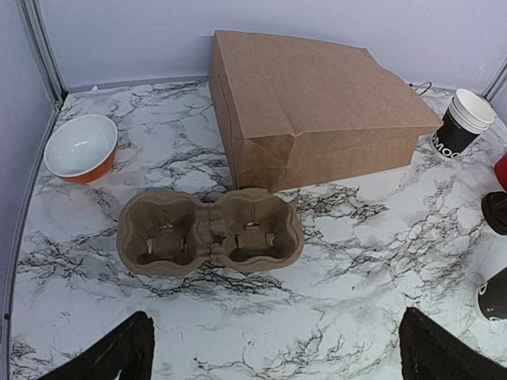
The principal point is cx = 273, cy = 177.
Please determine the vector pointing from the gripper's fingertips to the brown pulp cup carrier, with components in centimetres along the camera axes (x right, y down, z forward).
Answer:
(-3.2, 1.7, 27.7)
